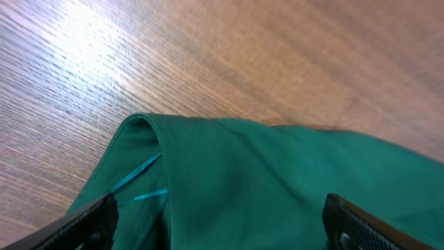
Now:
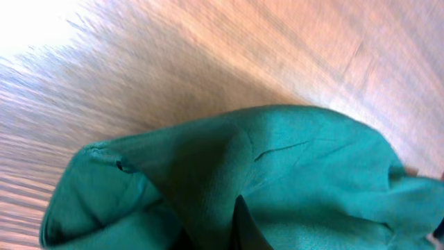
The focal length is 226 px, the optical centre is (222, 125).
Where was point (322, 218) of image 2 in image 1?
out of view
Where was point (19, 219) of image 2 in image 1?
out of view
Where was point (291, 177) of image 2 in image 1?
out of view
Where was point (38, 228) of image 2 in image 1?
out of view
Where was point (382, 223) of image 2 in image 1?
out of view
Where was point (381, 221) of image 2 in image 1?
out of view
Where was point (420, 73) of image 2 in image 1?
out of view
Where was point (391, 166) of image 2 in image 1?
out of view
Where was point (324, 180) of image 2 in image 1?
out of view
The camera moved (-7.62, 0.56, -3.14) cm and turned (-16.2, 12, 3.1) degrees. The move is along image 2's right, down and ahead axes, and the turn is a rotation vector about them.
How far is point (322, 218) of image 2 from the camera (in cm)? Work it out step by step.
In image 1: out of view, so can't triangulate
Depth by eye ≈ 23.0 cm
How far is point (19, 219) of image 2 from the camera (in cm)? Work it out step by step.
In image 1: out of view, so can't triangulate
Depth by eye ≈ 12.9 cm
